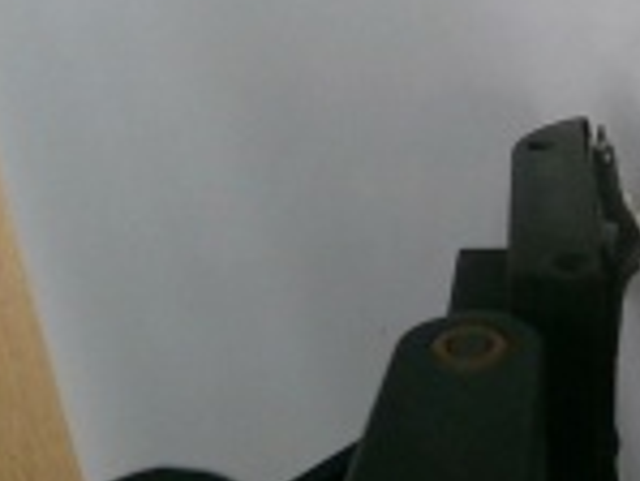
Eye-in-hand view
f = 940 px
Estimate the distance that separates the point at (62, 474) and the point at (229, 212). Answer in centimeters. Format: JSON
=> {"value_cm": 5.9}
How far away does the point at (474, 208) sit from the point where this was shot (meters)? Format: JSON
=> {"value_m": 0.126}
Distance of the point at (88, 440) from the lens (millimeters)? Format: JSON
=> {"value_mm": 147}
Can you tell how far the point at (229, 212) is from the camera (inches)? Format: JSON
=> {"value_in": 5.5}
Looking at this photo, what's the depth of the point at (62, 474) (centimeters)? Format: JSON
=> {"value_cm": 17.0}
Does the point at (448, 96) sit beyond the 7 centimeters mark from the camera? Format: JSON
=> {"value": true}
